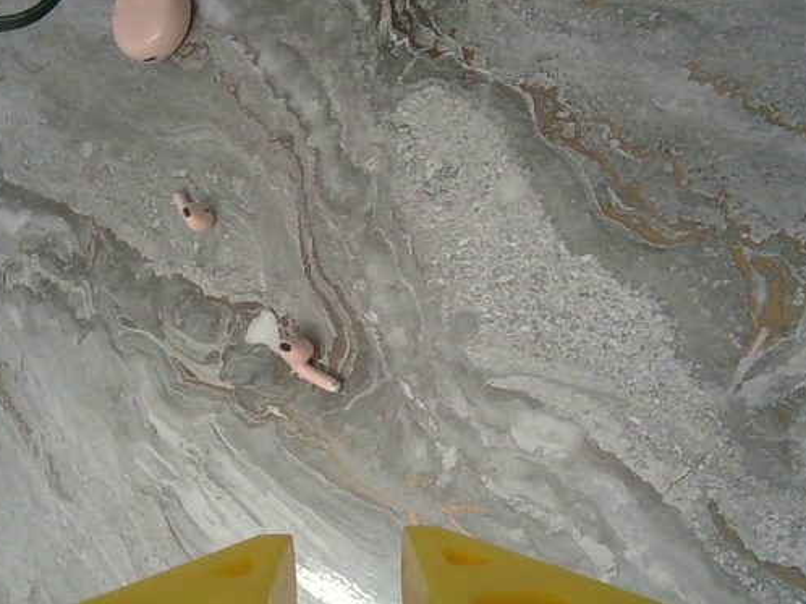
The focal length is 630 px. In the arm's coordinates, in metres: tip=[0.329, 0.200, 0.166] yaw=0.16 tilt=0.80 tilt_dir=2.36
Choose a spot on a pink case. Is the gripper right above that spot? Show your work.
Pink case: pixel (151, 12)
Spot straight below the gripper: (568, 481)
Offset right in the image ≈ -0.187 m
Offset up in the image ≈ 0.237 m
Image right, in the arm's axes = (cos(yaw), sin(yaw)) = (cos(0.16), sin(0.16)) = (0.987, 0.159)
Image up, in the arm's axes = (-sin(yaw), cos(yaw)) = (-0.159, 0.987)
Move = offset right × image right + offset up × image up = -0.187 × (0.987, 0.159) + 0.237 × (-0.159, 0.987) = (-0.222, 0.204) m
Goal = tip + move = (0.329, 0.200) + (-0.222, 0.204) = (0.107, 0.404) m
Distance to move = √((-0.222)² + 0.204²) = 0.301 m
Lined up (within 0.02 m)? 0.301 ≥ 0.02, so no
